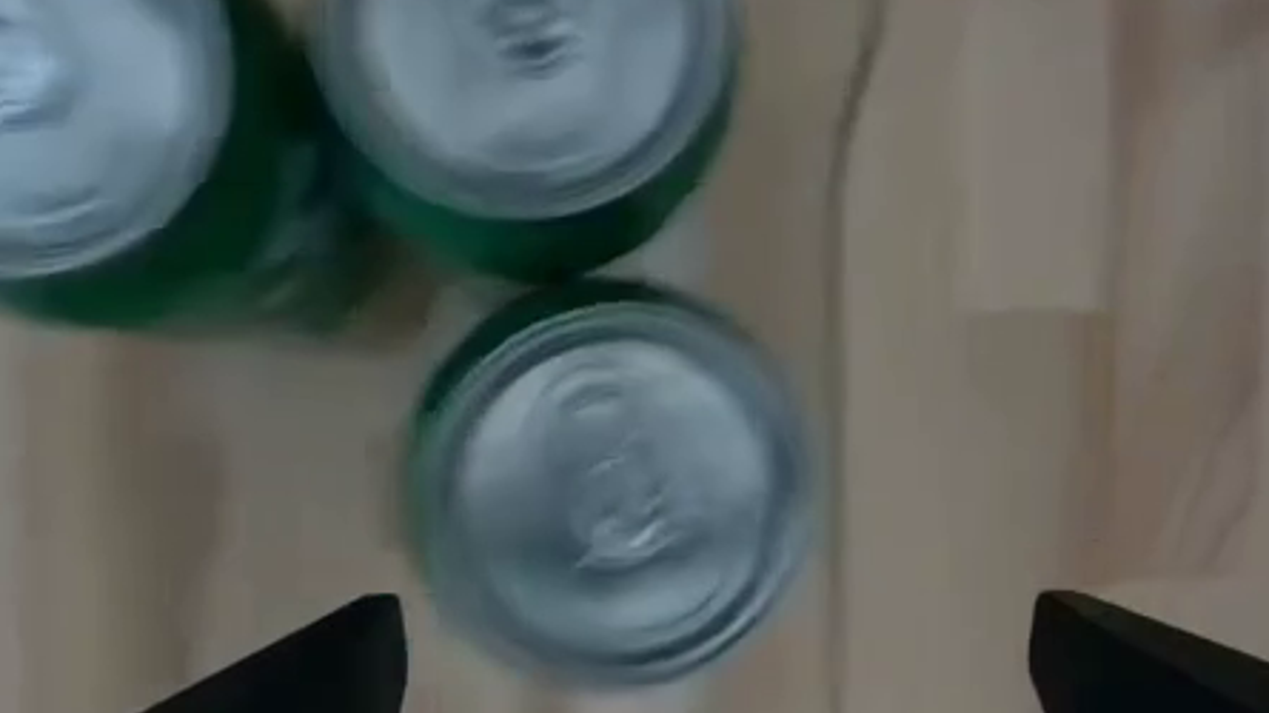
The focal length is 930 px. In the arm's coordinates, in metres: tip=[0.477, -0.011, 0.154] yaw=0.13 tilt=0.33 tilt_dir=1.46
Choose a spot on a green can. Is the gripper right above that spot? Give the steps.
Green can: at (526, 69)
Going straight down, the gripper lands at: (623, 534)
Gap right in the picture ≈ -0.022 m
Gap up in the picture ≈ 0.072 m
Picture right, in the arm's axes = (cos(yaw), sin(yaw)) = (cos(0.13), sin(0.13)) = (0.992, 0.130)
Picture up, in the arm's axes = (-sin(yaw), cos(yaw)) = (-0.130, 0.992)
Move = gap right × picture right + gap up × picture up = -0.022 × (0.992, 0.130) + 0.072 × (-0.130, 0.992) = (-0.031, 0.069) m
New position = tip + move = (0.477, -0.011) + (-0.031, 0.069) = (0.446, 0.058) m
Length of the move = √((-0.031)² + 0.069²) = 0.076 m
Lined up (within 0.02 m)? 0.076 ≥ 0.02, so no
